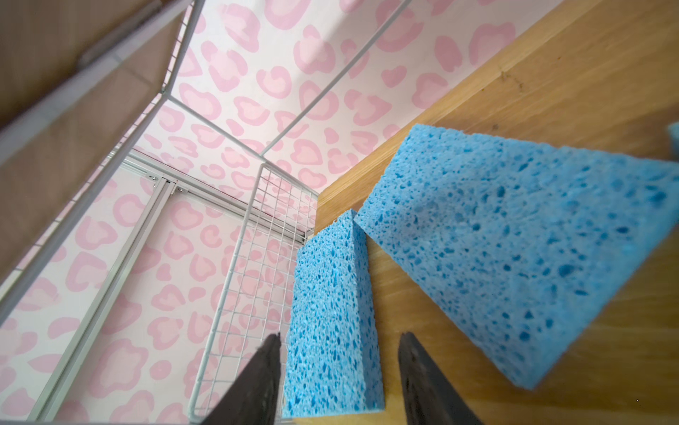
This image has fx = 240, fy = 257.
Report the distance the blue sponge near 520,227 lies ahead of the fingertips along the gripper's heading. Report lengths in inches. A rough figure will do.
Still 1 in.

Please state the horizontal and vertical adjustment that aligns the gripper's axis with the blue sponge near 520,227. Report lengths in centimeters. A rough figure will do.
Shift 8 cm right and 4 cm up.

